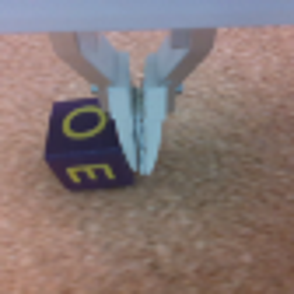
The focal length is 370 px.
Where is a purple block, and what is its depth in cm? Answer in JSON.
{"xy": [85, 152], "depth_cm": 15.8}
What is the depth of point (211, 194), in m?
0.187
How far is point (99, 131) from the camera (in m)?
0.162
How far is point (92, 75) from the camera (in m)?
0.187
